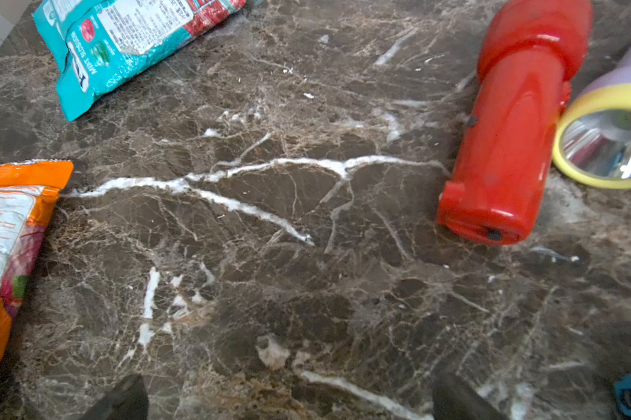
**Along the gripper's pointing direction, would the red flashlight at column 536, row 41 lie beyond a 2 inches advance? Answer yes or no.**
Yes.

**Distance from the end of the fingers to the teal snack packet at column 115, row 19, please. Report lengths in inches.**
Approximately 10.2 inches.

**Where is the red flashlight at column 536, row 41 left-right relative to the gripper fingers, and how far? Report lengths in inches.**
Right 4.7 inches.

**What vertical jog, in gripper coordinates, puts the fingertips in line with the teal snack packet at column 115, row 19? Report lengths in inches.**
Up 4.7 inches.

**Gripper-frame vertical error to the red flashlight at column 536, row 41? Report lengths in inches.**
Up 3.9 inches.

